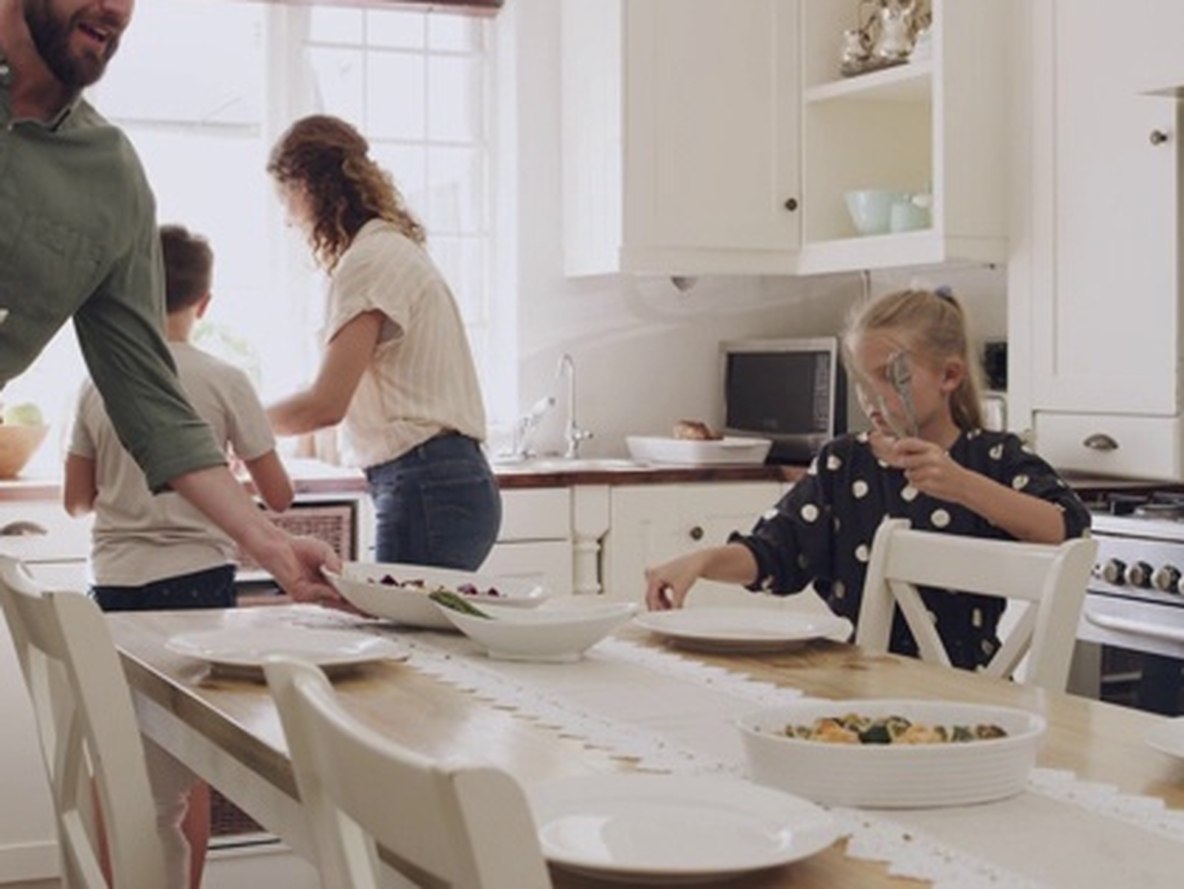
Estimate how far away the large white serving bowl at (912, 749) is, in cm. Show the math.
Endpoints: (743, 753), (1037, 753)
Actual span ≈ 20.5 cm
Span in pixels = 1037 - 743 = 294 px
Focal length ≈ 1880 px
Depth = focal length * actual span / span in pixels = 1880 * 20.5 / 294 = 131.1 cm
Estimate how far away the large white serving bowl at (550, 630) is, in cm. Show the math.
Endpoints: (451, 623), (638, 611)
Actual span ≈ 19.5 cm
Span in pixels = sqrt((638 - 451)^2 + (623 - 611)^2) = 187 px
Depth = focal length * actual span / span in pixels = 1880 * 19.5 / 187 = 196.0 cm
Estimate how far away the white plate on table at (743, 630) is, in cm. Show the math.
Endpoints: (638, 625), (851, 626)
Actual span ≈ 23.9 cm
Span in pixels = sqrt((851 - 638)^2 + (626 - 625)^2) = 213 px
Depth = focal length * actual span / span in pixels = 1880 * 23.9 / 213 = 210.9 cm
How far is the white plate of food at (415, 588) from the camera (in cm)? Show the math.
Endpoints: (327, 576), (548, 595)
Actual span ≈ 25.9 cm
Span in pixels = sqrt((548 - 327)^2 + (595 - 576)^2) = 222 px
Depth = focal length * actual span / span in pixels = 1880 * 25.9 / 222 = 219.3 cm
